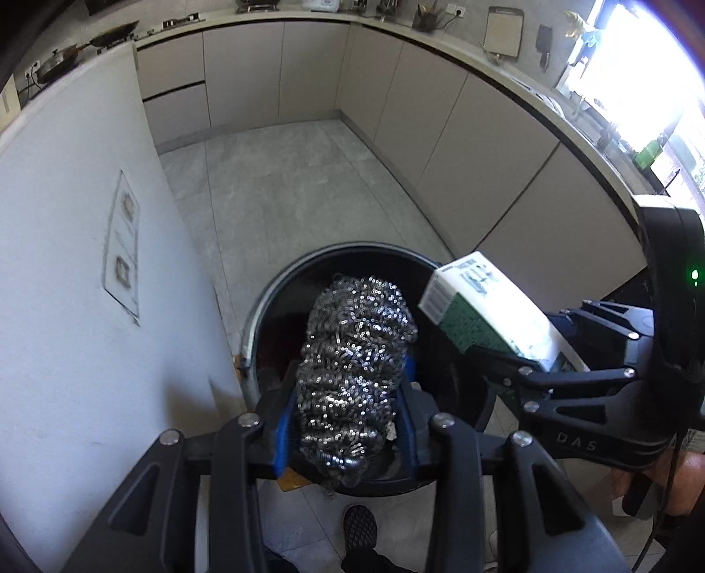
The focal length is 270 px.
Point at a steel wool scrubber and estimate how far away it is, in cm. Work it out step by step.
Position in the image: (352, 352)
Edges: (296, 372), (395, 394)
Apparent span = sqrt((395 - 296)**2 + (394 - 372)**2) = 101 px
Actual span ~ 3.8 cm
Depth = focal length * actual span / apparent span = 270 * 3.8 / 101 = 10.2 cm
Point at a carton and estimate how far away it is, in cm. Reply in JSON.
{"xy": [484, 308], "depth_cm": 14.1}
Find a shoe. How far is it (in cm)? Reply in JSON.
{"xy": [359, 526], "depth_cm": 59.6}
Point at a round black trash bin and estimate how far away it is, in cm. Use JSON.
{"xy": [260, 318], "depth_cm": 21.5}
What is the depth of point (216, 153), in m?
1.246
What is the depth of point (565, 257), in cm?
62.4
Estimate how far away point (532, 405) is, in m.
0.092
